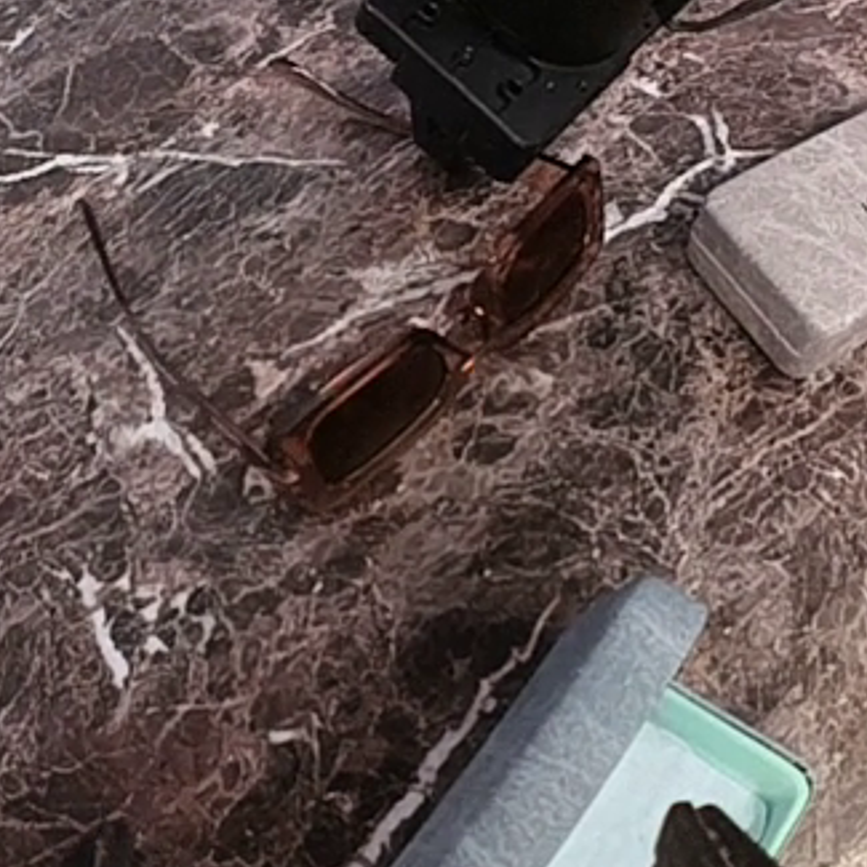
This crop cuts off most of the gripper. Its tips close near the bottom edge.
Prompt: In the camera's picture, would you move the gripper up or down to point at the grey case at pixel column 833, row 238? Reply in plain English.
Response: Up, toward the grey case at pixel column 833, row 238.

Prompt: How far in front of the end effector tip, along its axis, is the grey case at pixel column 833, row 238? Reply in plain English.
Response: It's 20.5 cm.

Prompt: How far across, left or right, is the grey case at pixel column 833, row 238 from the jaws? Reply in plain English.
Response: Roughly 14.1 cm to the right for the grey case at pixel column 833, row 238.

